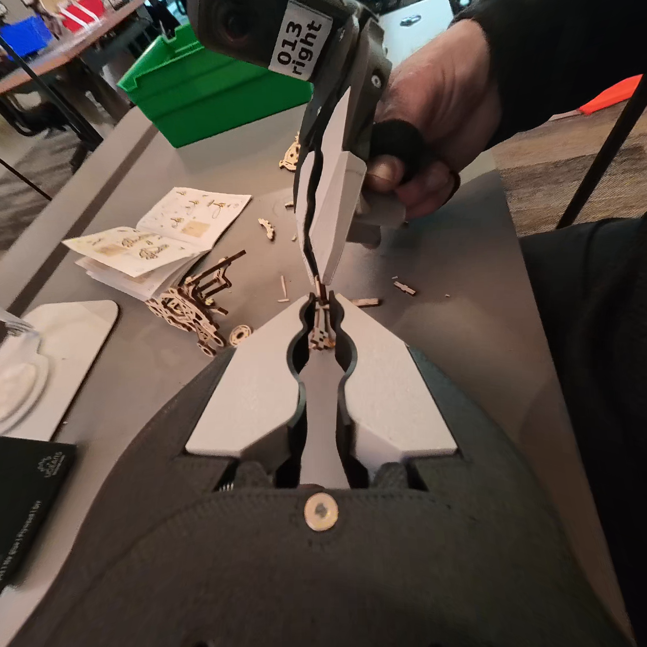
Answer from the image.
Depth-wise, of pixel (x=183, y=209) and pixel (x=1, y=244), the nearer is pixel (x=183, y=209).
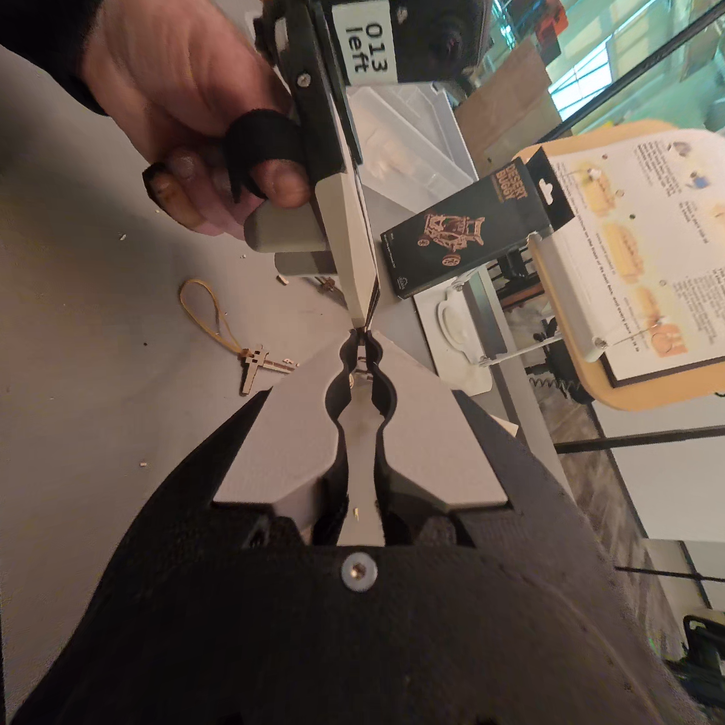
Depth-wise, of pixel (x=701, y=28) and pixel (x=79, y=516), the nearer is pixel (x=79, y=516).
